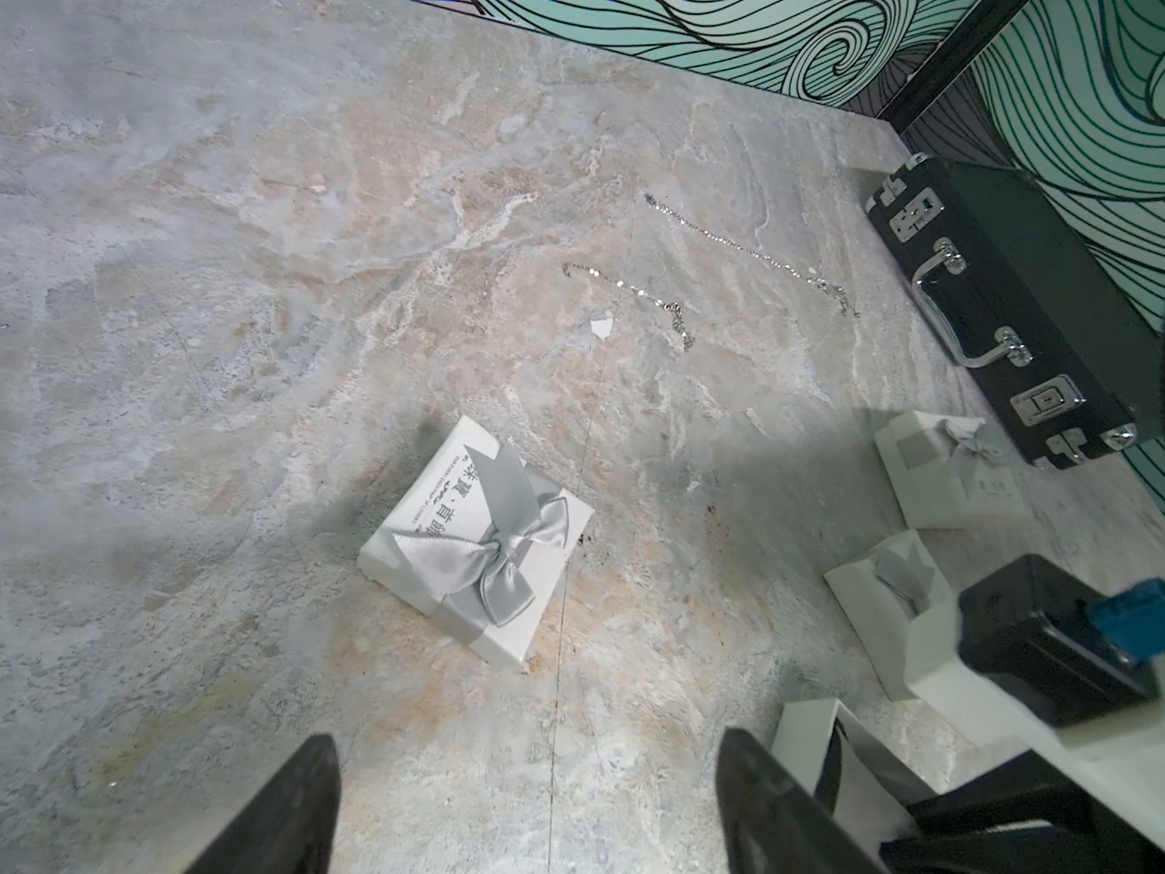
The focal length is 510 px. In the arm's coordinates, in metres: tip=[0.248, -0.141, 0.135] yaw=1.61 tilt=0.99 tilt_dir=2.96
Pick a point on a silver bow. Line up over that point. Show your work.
Silver bow: pixel (477, 539)
Going straight down, the gripper lands at: (423, 746)
Error right in the picture ≈ 0.010 m
Error up in the picture ≈ 0.070 m
Picture right, in the arm's axes = (cos(yaw), sin(yaw)) = (cos(1.61), sin(1.61)) = (-0.039, 0.999)
Picture up, in the arm's axes = (-sin(yaw), cos(yaw)) = (-0.999, -0.039)
Move = error right × picture right + error up × picture up = 0.010 × (-0.039, 0.999) + 0.070 × (-0.999, -0.039) = (-0.070, 0.007) m
Target = tip + move = (0.248, -0.141) + (-0.070, 0.007) = (0.178, -0.134) m
Length of the move = √((-0.070)² + 0.007²) = 0.070 m
Already lined up (within 0.02 m)? 0.070 ≥ 0.02, so no
